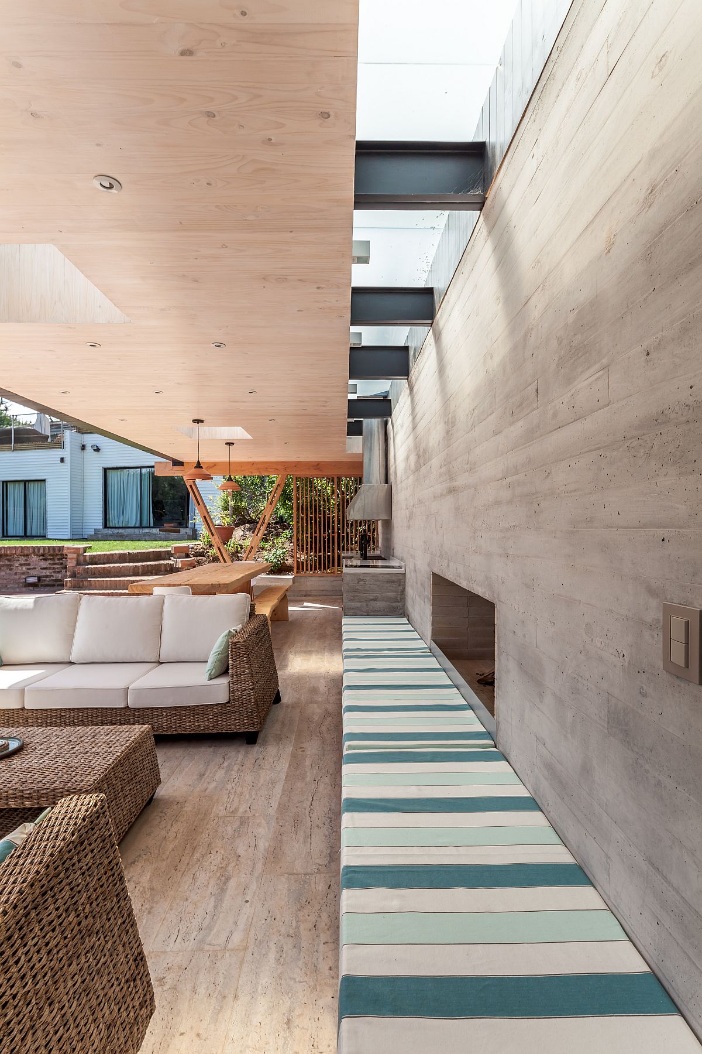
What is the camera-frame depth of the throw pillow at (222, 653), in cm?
342.8
